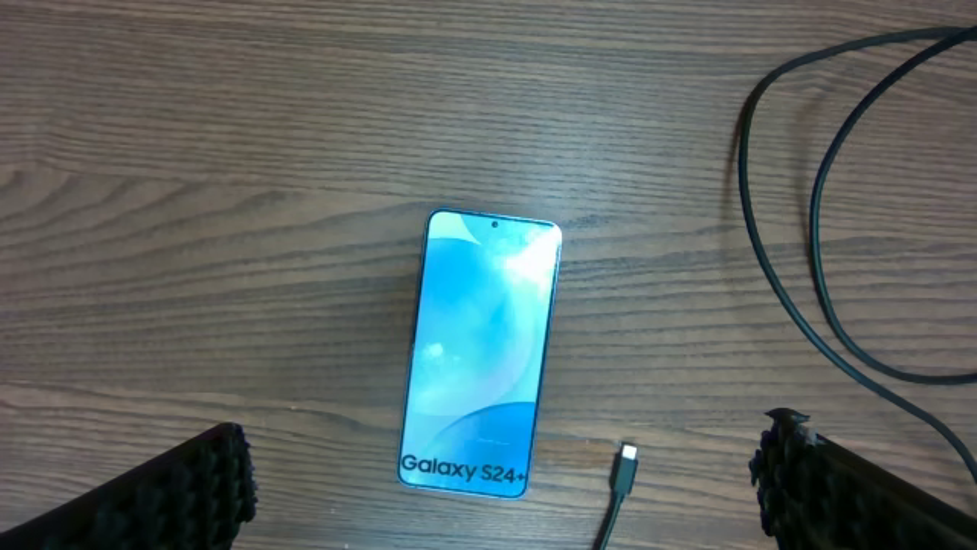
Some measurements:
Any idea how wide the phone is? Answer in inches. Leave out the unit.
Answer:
2.9
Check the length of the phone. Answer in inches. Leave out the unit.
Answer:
6.2
